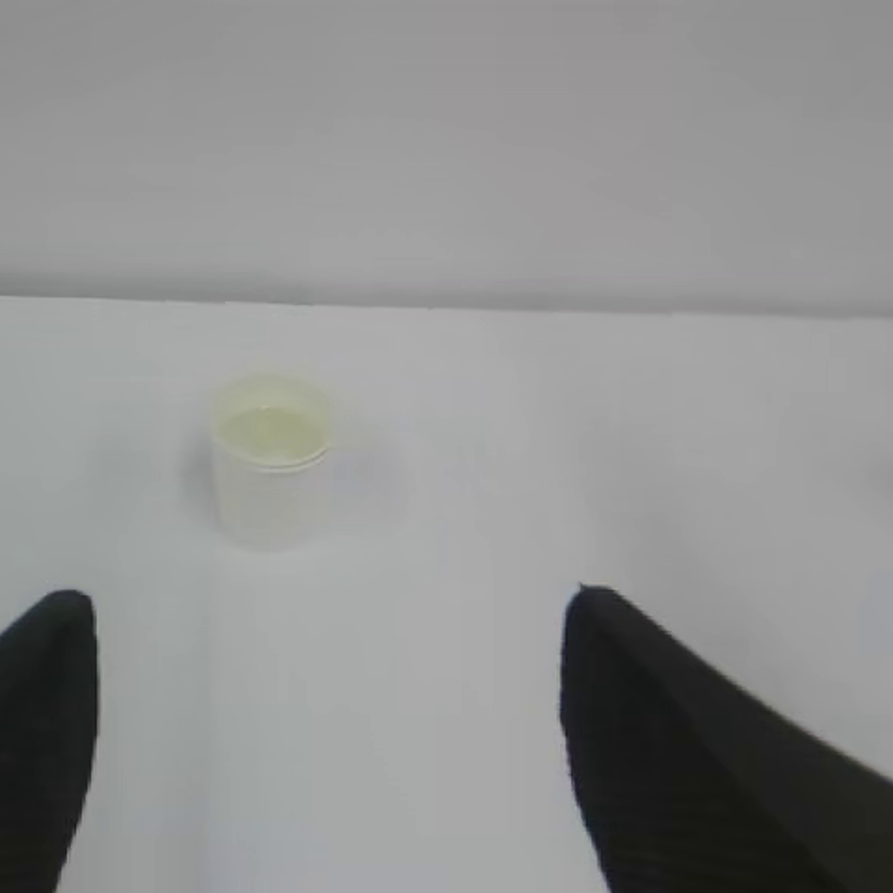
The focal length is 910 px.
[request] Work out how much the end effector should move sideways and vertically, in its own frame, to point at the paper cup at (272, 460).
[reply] left: 26 millimetres, down: 115 millimetres
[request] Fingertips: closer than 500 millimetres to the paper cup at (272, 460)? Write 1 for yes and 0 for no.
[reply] 1
